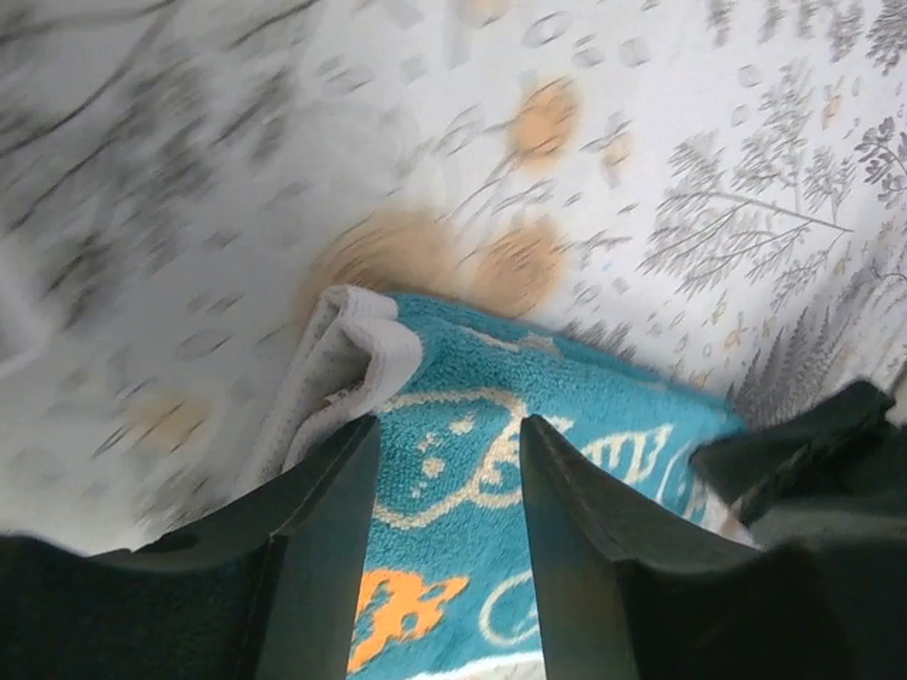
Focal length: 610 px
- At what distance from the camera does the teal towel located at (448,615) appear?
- 202 mm
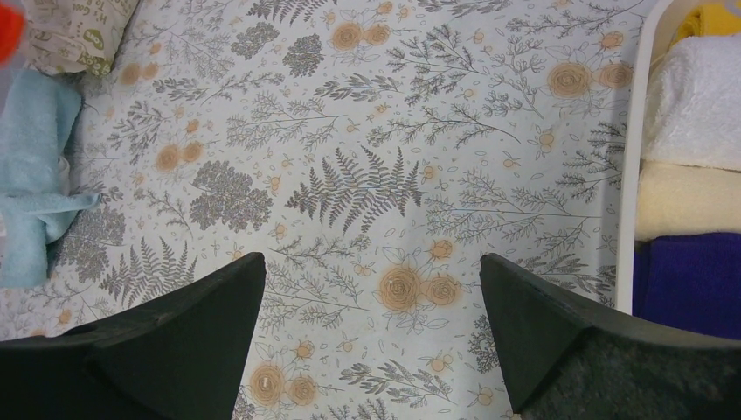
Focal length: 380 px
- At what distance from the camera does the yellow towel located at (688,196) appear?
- 266 mm
